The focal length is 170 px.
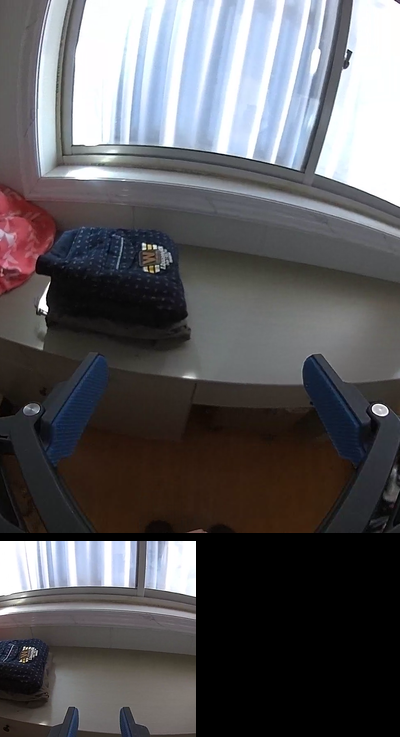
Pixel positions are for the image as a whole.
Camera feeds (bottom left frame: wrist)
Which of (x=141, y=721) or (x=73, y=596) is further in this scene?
(x=73, y=596)

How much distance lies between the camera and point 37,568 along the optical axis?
0.604m

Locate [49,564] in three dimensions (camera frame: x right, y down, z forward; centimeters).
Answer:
(-18.5, -30.4, 59.2)

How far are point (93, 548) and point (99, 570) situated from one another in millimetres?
95

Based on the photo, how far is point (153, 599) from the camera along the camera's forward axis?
57.1cm

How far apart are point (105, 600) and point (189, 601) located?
1.074ft

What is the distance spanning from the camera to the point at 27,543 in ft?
1.792

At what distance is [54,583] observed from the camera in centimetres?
62.9

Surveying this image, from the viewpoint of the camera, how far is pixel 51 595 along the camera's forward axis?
2.075 feet

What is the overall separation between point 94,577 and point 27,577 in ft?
0.925

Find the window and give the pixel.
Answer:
(124, 542)

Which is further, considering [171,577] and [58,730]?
[171,577]

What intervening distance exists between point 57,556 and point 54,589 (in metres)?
0.136

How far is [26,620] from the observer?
575 mm

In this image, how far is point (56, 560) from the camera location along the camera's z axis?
0.582m

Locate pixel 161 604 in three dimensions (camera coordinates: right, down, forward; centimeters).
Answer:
(23.2, -13.6, 57.0)

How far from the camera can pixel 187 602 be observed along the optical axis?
56.5 cm
